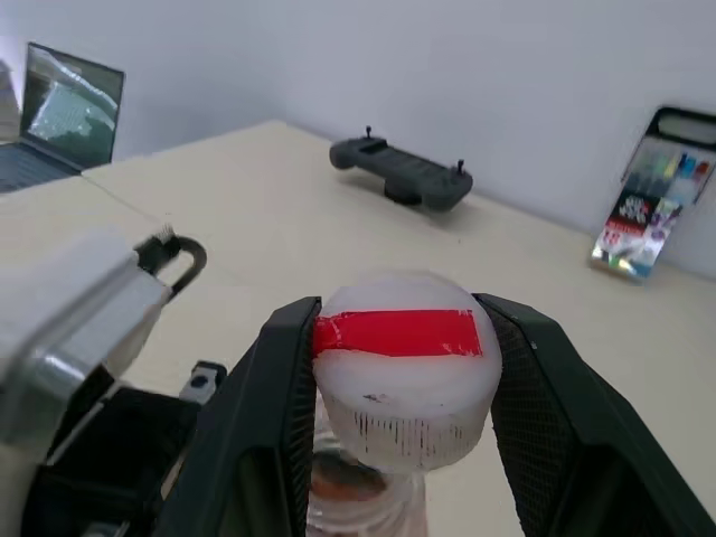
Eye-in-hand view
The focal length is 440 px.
Question: What's the depth to the cap at pixel column 399, row 358? Give it in centimetres.
Answer: 7.9 cm.

Question: What's the distance from my viewpoint to point column 675, row 135? Give it in centimetres.
Answer: 50.4 cm.

Question: Is point column 288, row 109 more in the foreground than point column 304, row 376? Reply YES or NO.
Answer: NO.

Question: Point column 396, row 192 is less than 96 cm from camera, true? Reply YES or NO.
Answer: YES.

